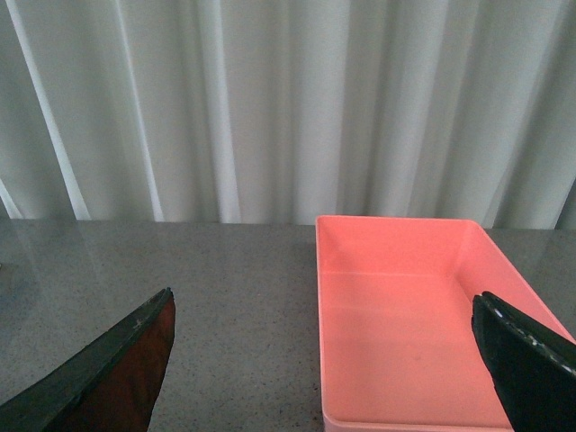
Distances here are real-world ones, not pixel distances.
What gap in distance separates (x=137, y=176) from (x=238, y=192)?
0.222 m

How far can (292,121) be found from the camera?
67.1 cm

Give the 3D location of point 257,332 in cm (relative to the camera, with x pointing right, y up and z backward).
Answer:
(-4.2, -15.3, -48.9)

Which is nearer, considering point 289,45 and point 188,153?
point 289,45

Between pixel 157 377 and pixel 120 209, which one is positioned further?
pixel 120 209

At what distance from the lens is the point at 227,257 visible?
0.648 metres

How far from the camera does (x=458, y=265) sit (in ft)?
1.884

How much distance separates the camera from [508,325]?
0.275 feet

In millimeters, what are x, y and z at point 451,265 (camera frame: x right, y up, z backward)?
(267, -75, -584)

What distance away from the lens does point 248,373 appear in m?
0.432

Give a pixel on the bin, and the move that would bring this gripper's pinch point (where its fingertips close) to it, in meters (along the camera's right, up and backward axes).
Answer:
(405, 315), offset (0.161, -0.115, -0.416)

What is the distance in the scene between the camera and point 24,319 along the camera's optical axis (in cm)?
50.6

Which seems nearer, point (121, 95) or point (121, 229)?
point (121, 95)

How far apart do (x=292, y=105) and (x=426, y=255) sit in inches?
13.85

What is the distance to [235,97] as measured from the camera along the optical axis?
0.617 m

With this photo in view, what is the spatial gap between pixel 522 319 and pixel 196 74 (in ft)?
2.175

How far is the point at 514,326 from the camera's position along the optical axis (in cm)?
8.2

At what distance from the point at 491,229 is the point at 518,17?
0.391 meters
